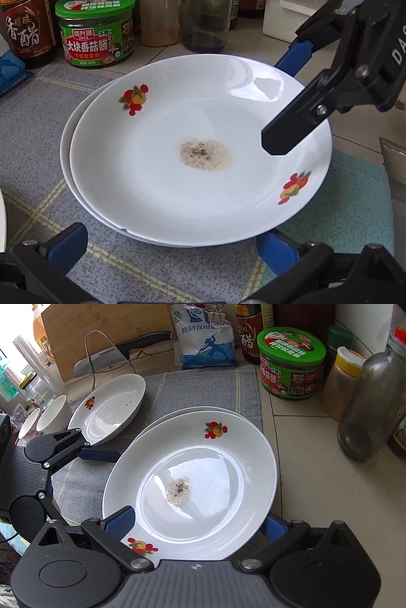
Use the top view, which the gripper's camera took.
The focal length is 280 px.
real length of the brown stain at column 201, row 151?
A. 8 cm
B. 4 cm
B.
Checking: how far is the spice jar at column 159, row 12 from my camera right now?
A. 20 cm
B. 34 cm
B.
